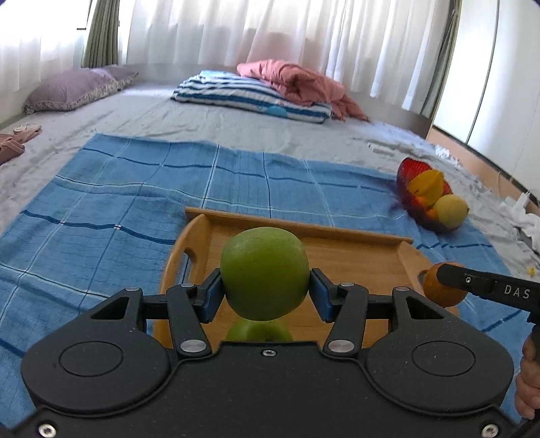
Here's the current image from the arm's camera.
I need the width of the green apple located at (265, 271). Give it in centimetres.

around 4.6 cm

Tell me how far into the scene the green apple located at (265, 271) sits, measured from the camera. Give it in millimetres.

around 121 mm

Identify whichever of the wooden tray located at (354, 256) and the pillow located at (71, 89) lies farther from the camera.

the pillow

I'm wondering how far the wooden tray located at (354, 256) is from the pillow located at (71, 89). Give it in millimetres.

around 1200 mm

